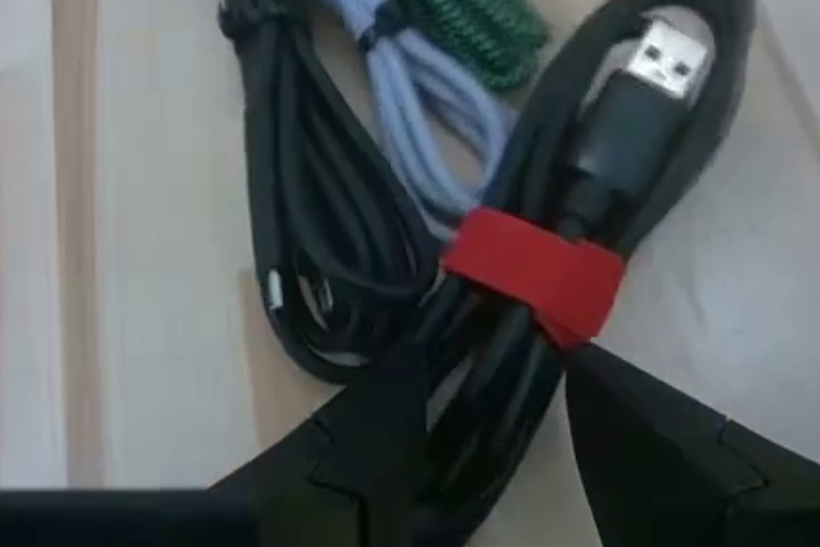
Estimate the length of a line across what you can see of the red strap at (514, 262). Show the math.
Actual span ≈ 2.9 cm
Edge pixels: (457, 234), (608, 309)
Span in the image = √((608 − 457)² + (309 − 234)²) = 169 px
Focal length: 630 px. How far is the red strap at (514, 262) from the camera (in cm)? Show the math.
Distance = focal length × actual span / span in the image = 630 × 2.9 / 169 = 10.8 cm
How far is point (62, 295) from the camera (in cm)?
14.9
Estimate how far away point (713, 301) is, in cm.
12.7
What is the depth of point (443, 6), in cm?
13.7
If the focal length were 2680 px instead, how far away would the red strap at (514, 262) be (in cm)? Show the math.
Distance = focal length × actual span / span in the image = 2680 × 2.9 / 169 = 46.0 cm
